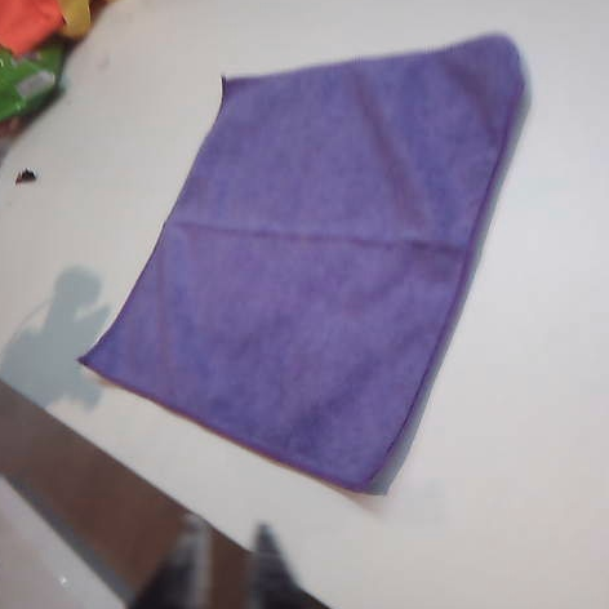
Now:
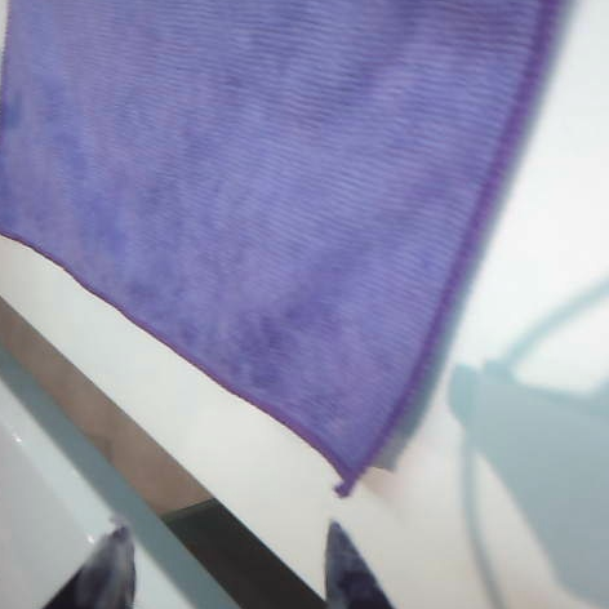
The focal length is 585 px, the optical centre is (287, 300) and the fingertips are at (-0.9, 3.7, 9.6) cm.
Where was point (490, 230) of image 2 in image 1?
[444, 352]
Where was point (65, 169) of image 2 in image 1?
[176, 333]
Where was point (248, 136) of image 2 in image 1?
[315, 314]
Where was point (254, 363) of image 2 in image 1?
[301, 437]
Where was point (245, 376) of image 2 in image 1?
[293, 446]
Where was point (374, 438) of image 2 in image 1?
[377, 468]
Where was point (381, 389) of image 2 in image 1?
[383, 440]
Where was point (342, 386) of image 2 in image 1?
[358, 443]
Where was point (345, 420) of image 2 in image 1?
[358, 462]
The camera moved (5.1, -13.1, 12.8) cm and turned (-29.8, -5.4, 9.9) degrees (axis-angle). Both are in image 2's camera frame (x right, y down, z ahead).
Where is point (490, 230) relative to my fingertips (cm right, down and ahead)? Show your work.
Same point in image 1: (444, 352)
Lens distortion: small
With the camera's turn undone = (444, 352) rotated by (29.8, 5.4, -9.9) degrees = (506, -11)
Disparity in y = -11 - 230 = -241 px
Pixels from centre = -11 - 300 = -311 px
Depth = (focal length * move down - pixels from centre * move ahead) / disparity = (585 * (-13.1) - (-311) * 12.8) / (-241) = (-7663.5 - (-3980.8)) / (-241) = -3682.7 / (-241) = 15.3 cm
Right of the camera = (x - centre x) * depth / focal length = (490 - 287) * 15.3 / 585 = 5.3 cm
Down from the camera = (y - centre y) * depth / focal length = (230 - 300) * 15.3 / 585 = -1.8 cm
From the fingertips = (right, down, depth) - fingertips = (5.3, -1.8, 15.3) - (-0.9, 3.7, 9.6) = (6.2, -5.5, 5.7) cm
Would closing now pinch that exact spot? no
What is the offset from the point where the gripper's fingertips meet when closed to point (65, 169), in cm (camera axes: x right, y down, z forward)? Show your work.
Same point in image 1: (176, 333)
Lens distortion: small
With the camera's turn undone = (176, 333) rotated by (29.8, 5.4, -9.9) degrees = (204, 28)
Disparity in y = 28 - 169 = -141 px
Pixels from centre = 28 - 300 = -272 px
Depth = (focal length * move down - pixels from centre * move ahead) / disparity = (585 * (-13.1) - (-272) * 12.8) / (-141) = (-7663.5 - (-3481.6)) / (-141) = -4181.9 / (-141) = 29.7 cm
Right of the camera = (x - centre x) * depth / focal length = (65 - 287) * 29.7 / 585 = -11.3 cm
Down from the camera = (y - centre y) * depth / focal length = (169 - 300) * 29.7 / 585 = -6.7 cm
From the fingertips = (right, down, depth) - fingertips = (-11.3, -6.7, 29.7) - (-0.9, 3.7, 9.6) = (-10.4, -10.4, 20.1) cm
Would closing now pinch that exact spot? no
